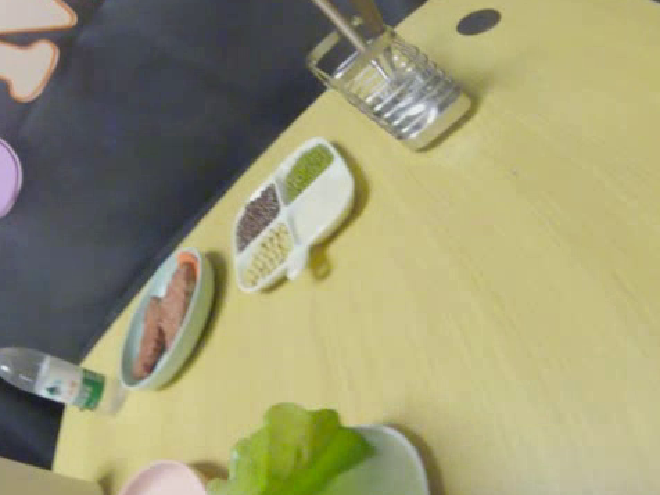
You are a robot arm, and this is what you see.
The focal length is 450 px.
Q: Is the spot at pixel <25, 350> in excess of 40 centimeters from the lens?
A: Yes
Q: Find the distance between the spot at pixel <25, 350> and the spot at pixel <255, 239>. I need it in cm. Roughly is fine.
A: Approximately 36 centimeters
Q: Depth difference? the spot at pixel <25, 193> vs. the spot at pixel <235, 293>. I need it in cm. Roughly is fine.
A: Approximately 21 centimeters
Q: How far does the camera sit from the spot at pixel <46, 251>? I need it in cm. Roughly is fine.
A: Approximately 78 centimeters
